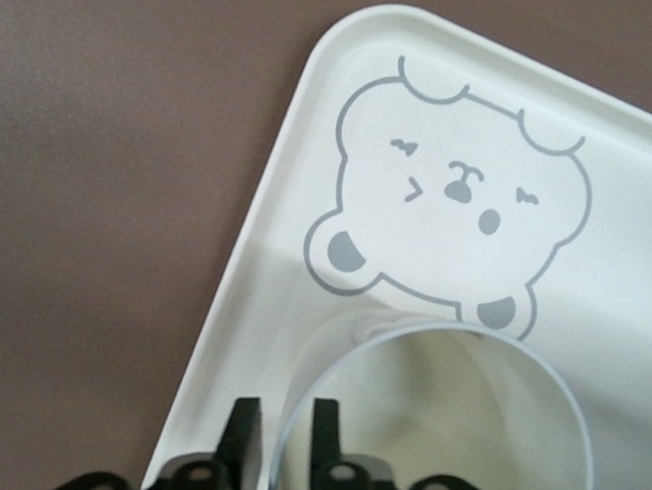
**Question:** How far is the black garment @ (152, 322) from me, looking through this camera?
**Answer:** I don't see the black garment anywhere in the frame.

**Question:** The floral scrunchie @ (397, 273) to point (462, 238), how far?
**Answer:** I can't answer that: there isn't a floral scrunchie in the photo.

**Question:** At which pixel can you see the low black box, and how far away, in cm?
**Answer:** There isn't a low black box in this view.

**Question:** Give a pixel on the cup, and its distance along the optical axis in cm.
**Answer:** (461, 435), 19.6 cm

